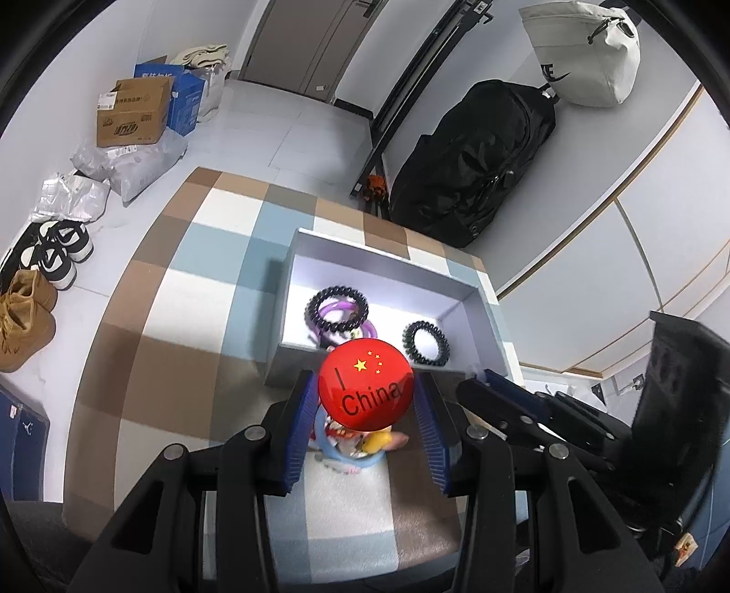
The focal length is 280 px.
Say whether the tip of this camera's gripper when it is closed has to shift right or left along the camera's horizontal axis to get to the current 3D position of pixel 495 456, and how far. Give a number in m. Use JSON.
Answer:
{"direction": "right", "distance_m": 0.036}

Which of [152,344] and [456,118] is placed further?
[456,118]

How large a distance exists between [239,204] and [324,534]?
308mm

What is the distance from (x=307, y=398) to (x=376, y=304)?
178 millimetres

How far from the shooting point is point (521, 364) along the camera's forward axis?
2.883 feet

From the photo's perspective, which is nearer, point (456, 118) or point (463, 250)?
point (456, 118)

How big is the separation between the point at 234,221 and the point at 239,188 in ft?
0.194

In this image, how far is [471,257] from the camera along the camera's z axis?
42.2 cm

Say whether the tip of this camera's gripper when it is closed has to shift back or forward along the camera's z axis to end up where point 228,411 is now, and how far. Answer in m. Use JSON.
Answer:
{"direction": "forward", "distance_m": 0.030}

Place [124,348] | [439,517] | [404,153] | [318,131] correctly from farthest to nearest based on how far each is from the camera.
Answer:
[318,131] → [404,153] → [439,517] → [124,348]

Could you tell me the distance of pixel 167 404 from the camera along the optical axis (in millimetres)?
141

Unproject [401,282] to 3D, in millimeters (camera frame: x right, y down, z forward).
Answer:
(33, -26, 249)

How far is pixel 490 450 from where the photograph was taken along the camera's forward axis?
0.067 metres

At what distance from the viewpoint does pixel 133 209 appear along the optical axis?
628mm

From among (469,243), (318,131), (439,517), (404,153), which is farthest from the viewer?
(318,131)

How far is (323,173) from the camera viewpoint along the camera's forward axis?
118.6 cm

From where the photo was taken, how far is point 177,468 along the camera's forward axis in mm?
56

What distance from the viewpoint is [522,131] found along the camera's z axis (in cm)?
36.0

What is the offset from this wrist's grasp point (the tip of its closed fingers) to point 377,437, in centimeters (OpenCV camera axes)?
(0.9, 4.8, 4.3)

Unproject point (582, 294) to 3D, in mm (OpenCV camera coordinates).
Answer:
(532, -40, 532)

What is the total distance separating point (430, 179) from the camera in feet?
1.700

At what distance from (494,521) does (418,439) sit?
177 mm

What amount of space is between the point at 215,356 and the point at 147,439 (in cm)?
7.8

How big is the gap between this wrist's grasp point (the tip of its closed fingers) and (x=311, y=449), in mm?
80

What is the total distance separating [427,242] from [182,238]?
312 millimetres

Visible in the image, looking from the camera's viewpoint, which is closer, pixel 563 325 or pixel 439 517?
pixel 439 517

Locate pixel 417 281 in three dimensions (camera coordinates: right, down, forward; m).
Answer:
(0.048, -0.027, 0.249)
